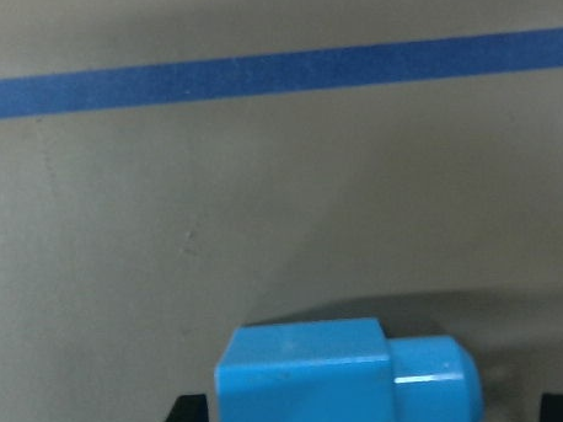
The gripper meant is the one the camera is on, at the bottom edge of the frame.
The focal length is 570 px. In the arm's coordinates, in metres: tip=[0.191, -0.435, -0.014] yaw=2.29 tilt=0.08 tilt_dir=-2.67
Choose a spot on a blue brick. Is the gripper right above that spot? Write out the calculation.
Blue brick: pixel (307, 411)
Going straight down, the gripper lands at: (379, 408)
Offset right in the picture: about -0.018 m
Offset up in the picture: about 0.014 m
Picture right, in the arm's axes = (cos(yaw), sin(yaw)) = (cos(2.29), sin(2.29)) = (-0.659, 0.752)
Picture up, in the arm's axes = (-sin(yaw), cos(yaw)) = (-0.752, -0.659)
Move = offset right * picture right + offset up * picture up = -0.018 * (-0.659, 0.752) + 0.014 * (-0.752, -0.659) = (0.001, -0.023) m
Target = tip + move = (0.191, -0.435) + (0.001, -0.023) = (0.192, -0.458) m
Distance to move = sqrt(0.001^2 + (-0.023)^2) = 0.023 m
Lined up (within 0.02 m)? 0.023 >= 0.02, so no
